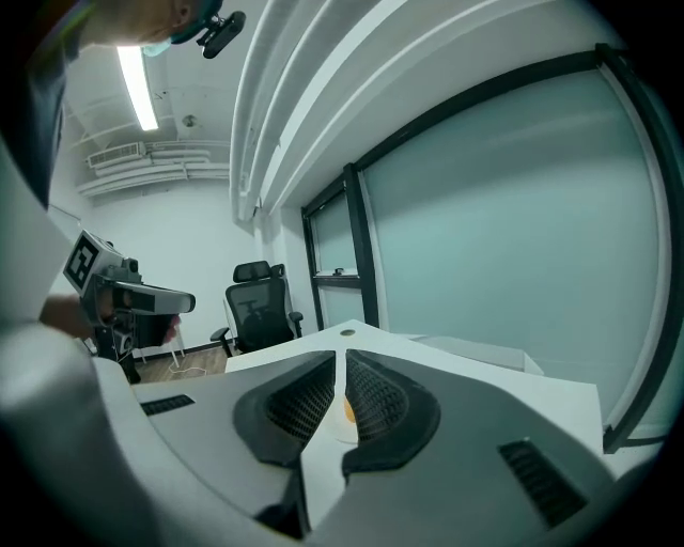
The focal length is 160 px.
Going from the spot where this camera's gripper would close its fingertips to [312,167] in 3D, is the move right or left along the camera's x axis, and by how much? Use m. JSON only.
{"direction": "left", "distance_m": 0.190}

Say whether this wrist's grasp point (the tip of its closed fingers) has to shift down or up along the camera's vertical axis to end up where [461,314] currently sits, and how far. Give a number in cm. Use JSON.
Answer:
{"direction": "down", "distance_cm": 18.4}

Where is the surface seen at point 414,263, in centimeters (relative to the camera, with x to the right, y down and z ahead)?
(45.9, -4.2, 93.3)

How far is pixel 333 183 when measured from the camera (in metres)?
1.35

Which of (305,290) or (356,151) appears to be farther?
(305,290)

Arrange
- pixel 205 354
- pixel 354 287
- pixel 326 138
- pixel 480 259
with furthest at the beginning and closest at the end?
pixel 205 354 → pixel 354 287 → pixel 326 138 → pixel 480 259

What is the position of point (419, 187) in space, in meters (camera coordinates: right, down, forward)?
(0.459, -0.473, 0.808)

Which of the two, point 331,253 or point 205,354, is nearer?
point 331,253

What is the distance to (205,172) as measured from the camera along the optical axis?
1.83m

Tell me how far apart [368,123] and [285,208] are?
1.37 metres

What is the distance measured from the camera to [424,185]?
0.78 meters

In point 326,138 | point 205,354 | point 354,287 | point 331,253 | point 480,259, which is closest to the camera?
point 480,259

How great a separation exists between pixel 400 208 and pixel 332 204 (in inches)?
30.16

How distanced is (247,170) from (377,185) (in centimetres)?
252.2

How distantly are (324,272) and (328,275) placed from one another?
129 mm

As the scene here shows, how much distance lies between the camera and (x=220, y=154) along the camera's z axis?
1930mm

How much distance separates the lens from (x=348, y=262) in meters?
1.46

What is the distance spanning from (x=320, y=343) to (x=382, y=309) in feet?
2.25

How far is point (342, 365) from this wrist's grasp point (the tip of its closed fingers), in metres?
0.44

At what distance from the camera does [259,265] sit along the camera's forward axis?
142.5cm

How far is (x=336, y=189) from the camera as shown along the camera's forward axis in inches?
51.75

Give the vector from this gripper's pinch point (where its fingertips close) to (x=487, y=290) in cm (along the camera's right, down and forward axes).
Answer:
(71.2, 4.1, 49.6)

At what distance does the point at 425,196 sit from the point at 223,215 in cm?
289.4

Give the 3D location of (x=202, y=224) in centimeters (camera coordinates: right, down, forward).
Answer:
(-220.4, -73.4, 210.6)

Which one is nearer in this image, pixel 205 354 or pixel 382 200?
pixel 382 200

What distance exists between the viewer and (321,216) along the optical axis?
5.668ft

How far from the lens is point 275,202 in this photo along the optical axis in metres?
2.02
